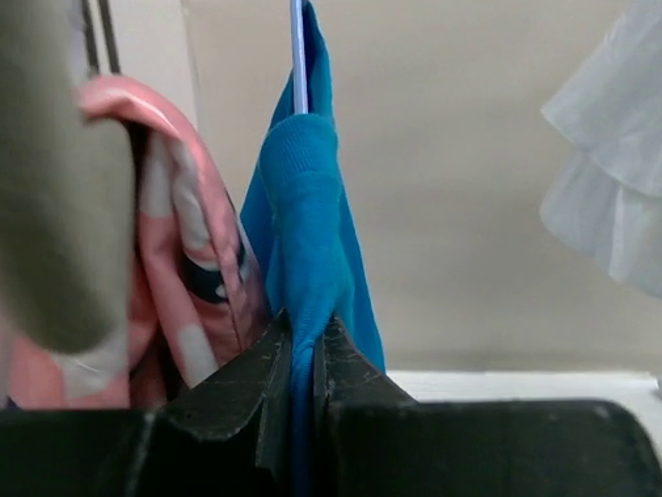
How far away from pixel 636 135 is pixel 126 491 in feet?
1.649

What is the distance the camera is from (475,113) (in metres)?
0.678

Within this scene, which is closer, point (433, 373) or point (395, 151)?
point (395, 151)

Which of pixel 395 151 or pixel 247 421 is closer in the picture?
pixel 247 421

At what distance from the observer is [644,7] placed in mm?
422

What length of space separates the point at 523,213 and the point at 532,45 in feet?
0.710

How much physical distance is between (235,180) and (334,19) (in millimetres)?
263

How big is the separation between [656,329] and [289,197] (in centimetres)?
79.8

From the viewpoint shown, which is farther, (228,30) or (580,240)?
(228,30)

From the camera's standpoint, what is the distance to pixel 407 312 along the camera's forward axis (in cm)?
79.2

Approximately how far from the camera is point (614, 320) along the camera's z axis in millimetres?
750

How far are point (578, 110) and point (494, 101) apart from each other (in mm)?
208

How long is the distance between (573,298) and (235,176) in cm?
52.8

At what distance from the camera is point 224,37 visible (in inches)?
27.60

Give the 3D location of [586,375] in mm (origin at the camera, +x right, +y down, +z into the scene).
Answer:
(375, 187, 746)

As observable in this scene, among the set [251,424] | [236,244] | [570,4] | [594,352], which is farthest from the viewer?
[594,352]

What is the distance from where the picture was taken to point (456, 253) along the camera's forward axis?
2.452 feet

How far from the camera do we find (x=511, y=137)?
681 millimetres

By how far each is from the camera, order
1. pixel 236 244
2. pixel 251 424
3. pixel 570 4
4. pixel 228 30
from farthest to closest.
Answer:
pixel 228 30, pixel 570 4, pixel 236 244, pixel 251 424

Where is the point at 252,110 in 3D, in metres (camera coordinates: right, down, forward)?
(-0.111, -0.193, 0.725)

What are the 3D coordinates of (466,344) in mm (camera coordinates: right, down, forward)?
(210, 149, 796)

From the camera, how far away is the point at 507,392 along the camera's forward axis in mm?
719

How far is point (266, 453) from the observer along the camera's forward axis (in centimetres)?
7.1
